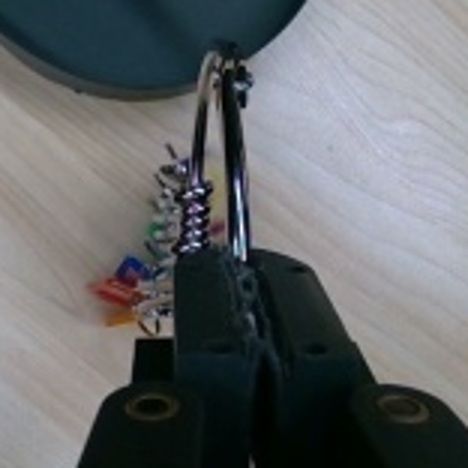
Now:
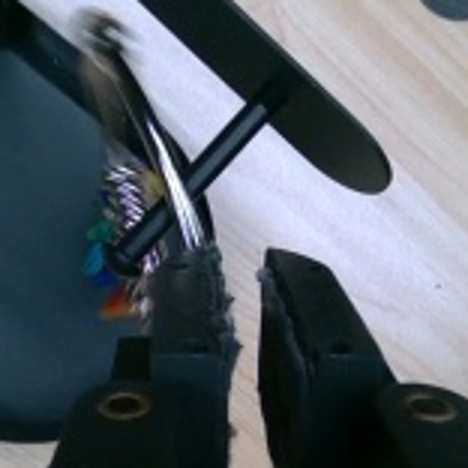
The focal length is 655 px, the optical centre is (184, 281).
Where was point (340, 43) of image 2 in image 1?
out of view
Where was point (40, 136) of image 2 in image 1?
out of view
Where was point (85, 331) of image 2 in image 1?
out of view
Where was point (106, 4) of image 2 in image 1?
out of view
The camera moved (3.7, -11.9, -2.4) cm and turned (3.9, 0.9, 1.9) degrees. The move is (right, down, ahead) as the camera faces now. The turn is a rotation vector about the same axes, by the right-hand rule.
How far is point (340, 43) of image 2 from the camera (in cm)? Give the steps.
Same point in image 1: out of view, so can't triangulate
Depth: about 31.8 cm
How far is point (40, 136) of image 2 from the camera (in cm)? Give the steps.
Same point in image 1: out of view, so can't triangulate
Depth: about 29.0 cm
